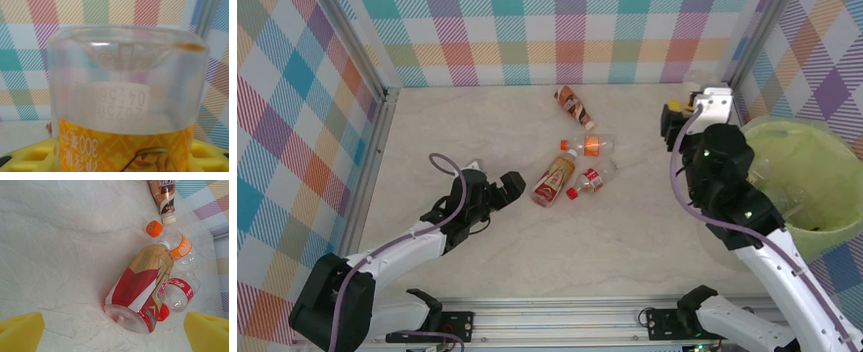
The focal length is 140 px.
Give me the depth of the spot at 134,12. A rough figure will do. 19 inches.
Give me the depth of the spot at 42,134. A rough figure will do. 24 inches.
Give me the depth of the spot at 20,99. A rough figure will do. 25 inches.
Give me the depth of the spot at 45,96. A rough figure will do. 25 inches.
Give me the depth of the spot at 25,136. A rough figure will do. 23 inches.
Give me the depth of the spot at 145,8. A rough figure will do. 19 inches.
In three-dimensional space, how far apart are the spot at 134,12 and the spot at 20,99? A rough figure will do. 24 inches.
